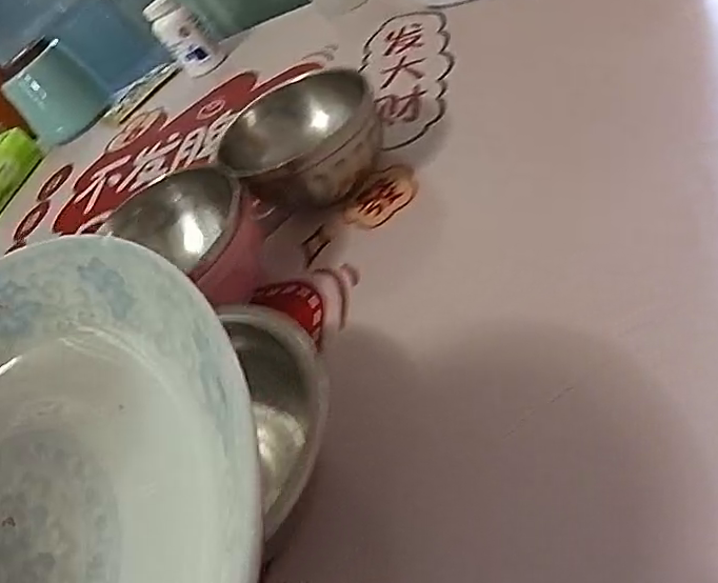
Camera distance of the point at (x=631, y=513)? Answer in a sentence.
It's about 8.5 inches away.
Looking at this photo, what's the depth of the point at (x=411, y=303)? Answer in a sentence.
That's 13.0 inches.
What's the range from the camera to the point at (x=554, y=289)? Tell me briefly.
Somewhere near 11.8 inches.
How much distance separates the camera from the point at (x=469, y=400)? Answer in a sentence.
It's 10.9 inches away.
Need to know the nearer one: the point at (x=444, y=350) or the point at (x=292, y=214). Answer in a sentence.
The point at (x=444, y=350) is the nearer one.
Checking: how far is the point at (x=351, y=487) from the point at (x=411, y=303)? Tell me briefly.
Estimated: 4.1 inches.
